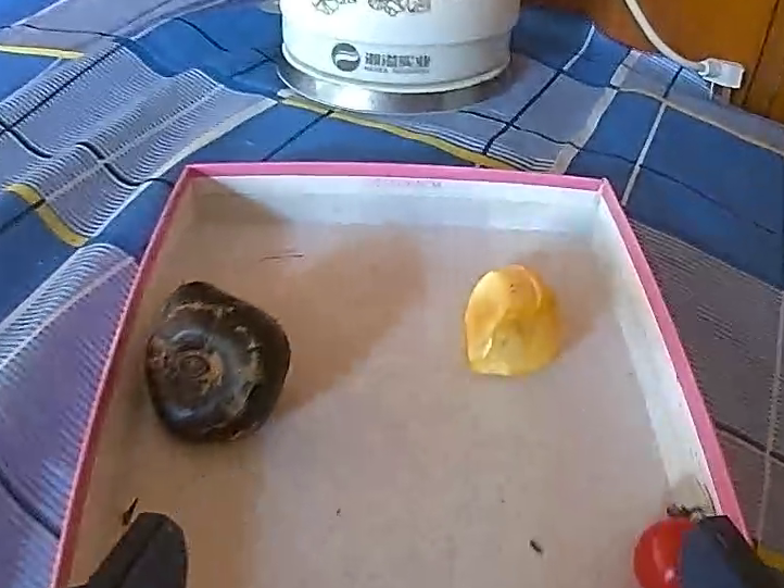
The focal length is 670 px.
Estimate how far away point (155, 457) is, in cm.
20.5
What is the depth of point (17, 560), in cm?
17.3
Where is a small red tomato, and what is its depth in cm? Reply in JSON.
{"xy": [656, 552], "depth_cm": 17.8}
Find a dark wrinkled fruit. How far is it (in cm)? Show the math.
Pixel: (216, 351)
Edges: (179, 437), (245, 302)
Size in the image = √((245 - 179)² + (437 - 302)²) = 150 px
True size ≈ 4.8 cm
Depth = focal length · true size / size in the image = 670 · 4.8 / 150 = 21.4 cm
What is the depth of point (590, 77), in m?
0.449
